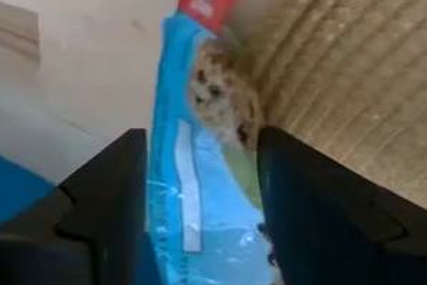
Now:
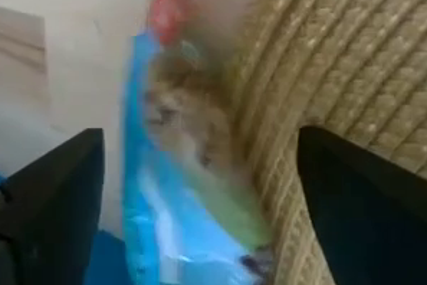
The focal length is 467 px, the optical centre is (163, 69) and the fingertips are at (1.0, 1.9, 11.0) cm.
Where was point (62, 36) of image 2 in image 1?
[56, 31]
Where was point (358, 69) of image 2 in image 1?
[369, 66]
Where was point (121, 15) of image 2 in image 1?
[114, 15]
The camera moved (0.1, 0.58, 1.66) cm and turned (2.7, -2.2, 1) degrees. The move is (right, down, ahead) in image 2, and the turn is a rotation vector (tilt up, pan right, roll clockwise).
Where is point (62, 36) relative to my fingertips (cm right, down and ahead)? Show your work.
Same point in image 1: (56, 31)
Lens distortion: small
Corrected for the turn = (56, 31) rotated by (-2.7, 2.2, -1) degrees = (75, 55)
Shift in y = 55 - 36 = 19 px
Pixels from centre = 55 - 69 = -14 px
Depth = (focal length · move down - pixels from centre · move ahead) / shift = (467 · 0.58 - (-14) · 1.66) / 19 = (270.86 - (-23.24)) / 19 = 294.1 / 19 = 15.5 cm
Right of the camera = (x - centre x) · depth / focal length = (62 - 163) · 15.5 / 467 = -3.4 cm
Down from the camera = (y - centre y) · depth / focal length = (36 - 69) · 15.5 / 467 = -1.1 cm
From the fingertips = (right, down, depth) - fingertips = (-3.4, -1.1, 15.5) - (1.0, 1.9, 11.0) = (-4.4, -3.0, 4.5) cm
If I closed now, would that point be between the fingertips? no
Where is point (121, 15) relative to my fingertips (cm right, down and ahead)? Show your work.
Same point in image 1: (114, 15)
Lens distortion: small
Corrected for the turn = (114, 15) rotated by (-2.7, 2.2, -1) degrees = (132, 38)
Shift in y = 38 - 15 = 23 px
Pixels from centre = 38 - 69 = -31 px
Depth = (focal length · move down - pixels from centre · move ahead) / shift = (467 · 0.58 - (-31) · 1.66) / 23 = (270.86 - (-51.46)) / 23 = 322.32 / 23 = 14.0 cm
Right of the camera = (x - centre x) · depth / focal length = (121 - 163) · 14.0 / 467 = -1.3 cm
Down from the camera = (y - centre y) · depth / focal length = (15 - 69) · 14.0 / 467 = -1.6 cm
From the fingertips = (right, down, depth) - fingertips = (-1.3, -1.6, 14.0) - (1.0, 1.9, 11.0) = (-2.3, -3.5, 3.0) cm
If I closed now, would that point be between the fingertips? no
